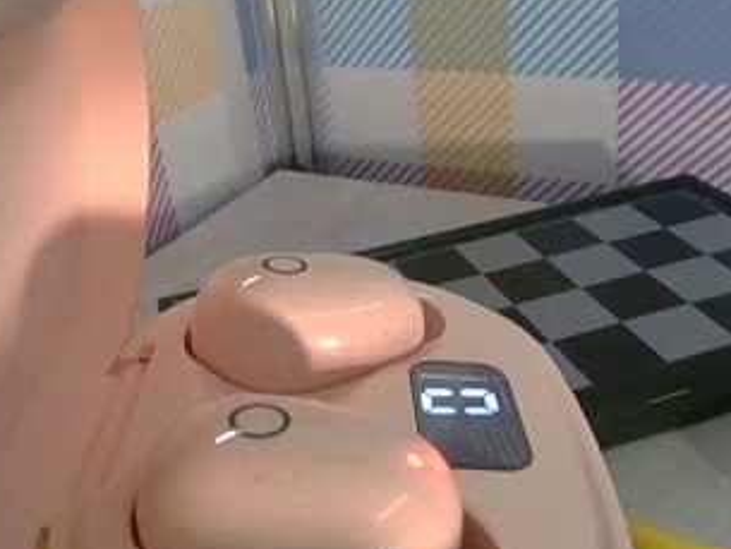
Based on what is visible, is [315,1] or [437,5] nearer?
[437,5]

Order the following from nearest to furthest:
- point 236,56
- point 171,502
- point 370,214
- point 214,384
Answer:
point 171,502 → point 214,384 → point 370,214 → point 236,56

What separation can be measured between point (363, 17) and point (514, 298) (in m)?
0.39

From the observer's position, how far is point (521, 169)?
0.80 m

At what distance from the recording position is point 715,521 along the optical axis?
41.1 centimetres

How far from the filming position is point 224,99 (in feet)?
2.64

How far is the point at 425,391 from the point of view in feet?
0.26

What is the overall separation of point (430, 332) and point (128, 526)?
0.131 feet

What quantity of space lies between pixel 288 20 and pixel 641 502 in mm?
544

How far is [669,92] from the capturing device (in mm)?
712

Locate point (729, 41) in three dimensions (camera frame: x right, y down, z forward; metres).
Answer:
(0.262, -0.168, 0.673)

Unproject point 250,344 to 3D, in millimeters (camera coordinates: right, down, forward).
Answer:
(-10, 6, 83)

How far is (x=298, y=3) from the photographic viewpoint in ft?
2.68

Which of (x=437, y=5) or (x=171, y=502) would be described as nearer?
(x=171, y=502)

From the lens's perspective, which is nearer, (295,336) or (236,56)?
(295,336)

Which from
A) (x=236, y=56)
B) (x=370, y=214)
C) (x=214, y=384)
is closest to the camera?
(x=214, y=384)

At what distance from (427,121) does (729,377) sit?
1.400ft

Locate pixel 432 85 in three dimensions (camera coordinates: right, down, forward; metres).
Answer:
(0.058, -0.164, 0.807)

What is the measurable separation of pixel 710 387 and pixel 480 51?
0.40 m

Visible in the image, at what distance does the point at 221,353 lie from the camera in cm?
8.4

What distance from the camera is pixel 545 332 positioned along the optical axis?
1.572 ft

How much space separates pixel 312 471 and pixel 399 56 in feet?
2.55

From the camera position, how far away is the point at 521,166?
80.2 cm
